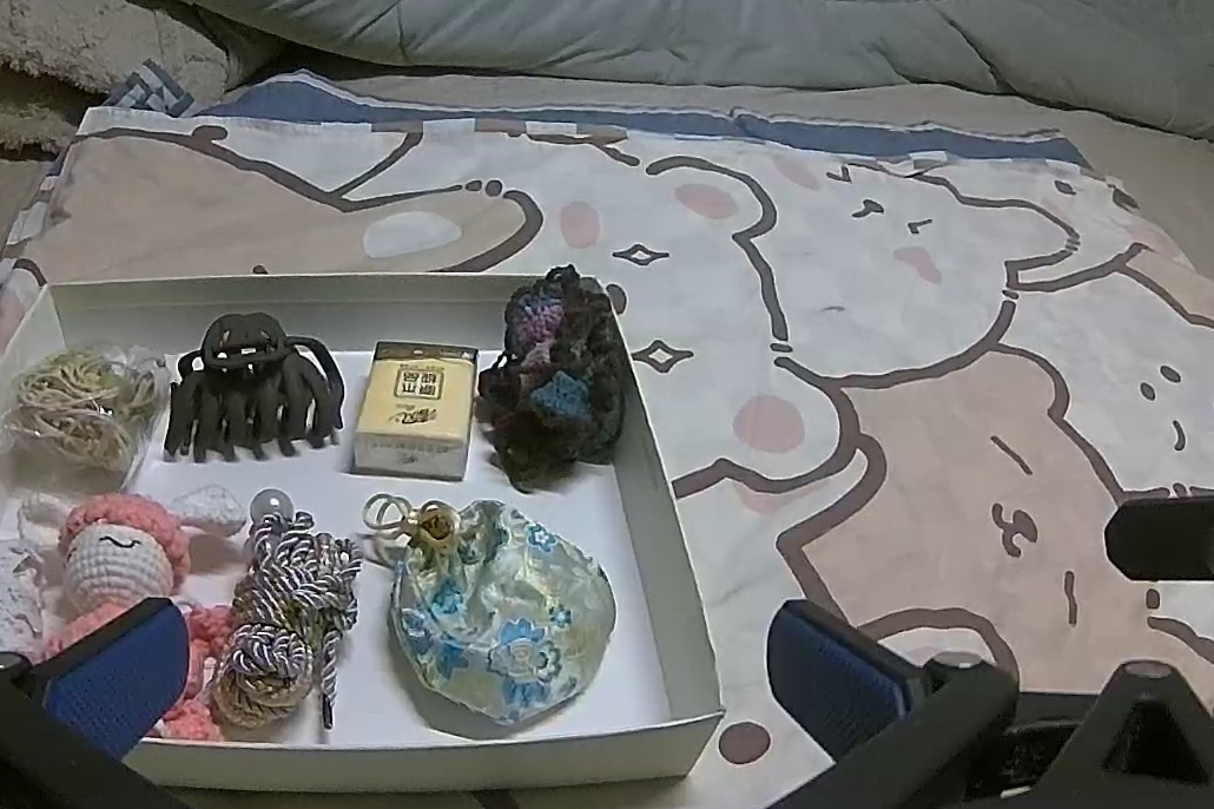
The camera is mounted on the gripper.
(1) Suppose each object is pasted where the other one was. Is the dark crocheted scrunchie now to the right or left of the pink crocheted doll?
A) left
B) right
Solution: A
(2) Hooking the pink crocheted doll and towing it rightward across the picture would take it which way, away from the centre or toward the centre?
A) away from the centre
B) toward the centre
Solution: B
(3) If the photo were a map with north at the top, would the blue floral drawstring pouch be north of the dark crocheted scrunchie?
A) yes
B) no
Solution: B
